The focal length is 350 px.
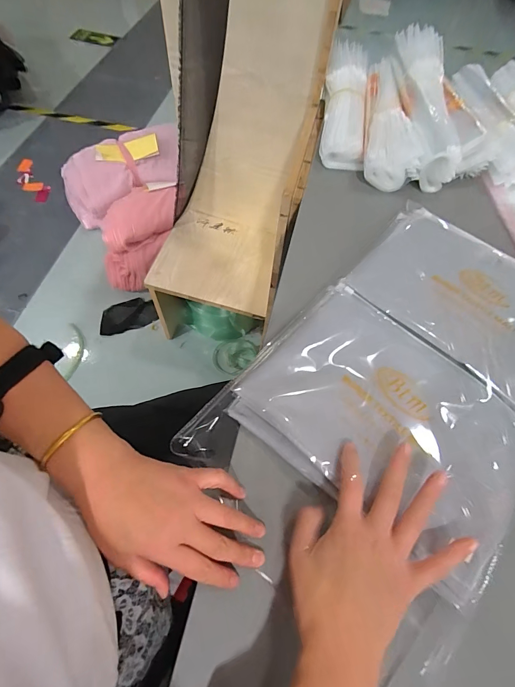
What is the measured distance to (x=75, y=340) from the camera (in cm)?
119.3

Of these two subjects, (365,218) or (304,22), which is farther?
(304,22)

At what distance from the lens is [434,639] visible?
1.012 feet

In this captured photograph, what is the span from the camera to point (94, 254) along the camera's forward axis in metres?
1.317

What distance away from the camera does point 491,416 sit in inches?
14.70

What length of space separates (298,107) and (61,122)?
1509 millimetres

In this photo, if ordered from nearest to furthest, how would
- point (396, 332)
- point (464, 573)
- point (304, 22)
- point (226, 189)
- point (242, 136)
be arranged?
1. point (464, 573)
2. point (396, 332)
3. point (304, 22)
4. point (242, 136)
5. point (226, 189)

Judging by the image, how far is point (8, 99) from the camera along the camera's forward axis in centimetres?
160.5

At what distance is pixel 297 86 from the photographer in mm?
719

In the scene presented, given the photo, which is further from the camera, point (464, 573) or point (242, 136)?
point (242, 136)

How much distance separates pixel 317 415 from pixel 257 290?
2.026 feet

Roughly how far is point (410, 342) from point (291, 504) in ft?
0.755

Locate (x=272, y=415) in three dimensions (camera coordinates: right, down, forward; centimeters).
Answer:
(1.6, 7.8, 37.5)

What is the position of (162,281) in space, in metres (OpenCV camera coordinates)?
(-0.255, -0.166, 0.924)

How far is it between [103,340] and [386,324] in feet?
3.436

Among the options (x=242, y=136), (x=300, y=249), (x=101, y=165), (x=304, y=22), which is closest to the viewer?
(x=300, y=249)

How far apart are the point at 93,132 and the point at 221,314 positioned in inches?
52.17

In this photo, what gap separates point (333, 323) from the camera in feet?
1.412

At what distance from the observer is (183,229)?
40.72 inches

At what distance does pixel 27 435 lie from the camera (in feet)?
0.983

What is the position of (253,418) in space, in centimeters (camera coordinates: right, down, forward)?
(-0.4, 8.3, 38.4)

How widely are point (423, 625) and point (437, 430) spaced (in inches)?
7.01

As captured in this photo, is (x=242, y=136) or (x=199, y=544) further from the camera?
(x=242, y=136)
